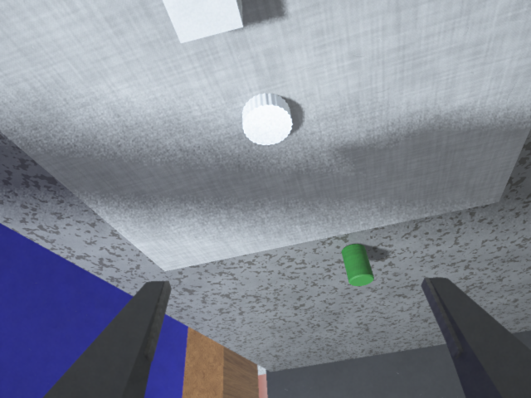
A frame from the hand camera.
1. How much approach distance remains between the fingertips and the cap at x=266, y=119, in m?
About 0.111 m.
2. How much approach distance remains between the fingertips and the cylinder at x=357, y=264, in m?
About 0.139 m.
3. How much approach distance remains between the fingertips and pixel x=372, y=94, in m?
About 0.126 m.
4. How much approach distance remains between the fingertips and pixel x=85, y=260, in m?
About 0.148 m.
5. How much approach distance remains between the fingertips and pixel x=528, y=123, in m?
About 0.138 m.
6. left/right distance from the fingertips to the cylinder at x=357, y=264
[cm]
Best guess: 8.3 cm right.
